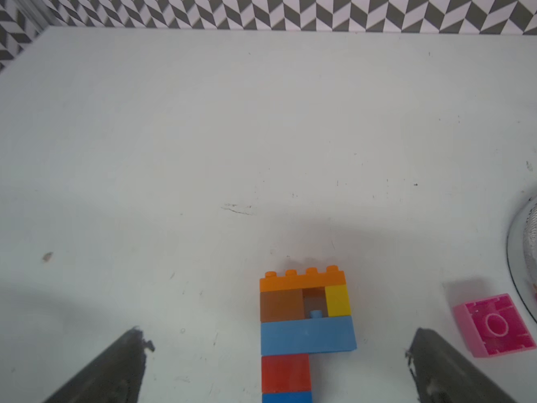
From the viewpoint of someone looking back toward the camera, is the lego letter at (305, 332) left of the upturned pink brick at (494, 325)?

No

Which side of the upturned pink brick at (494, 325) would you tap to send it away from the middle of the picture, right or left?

Left

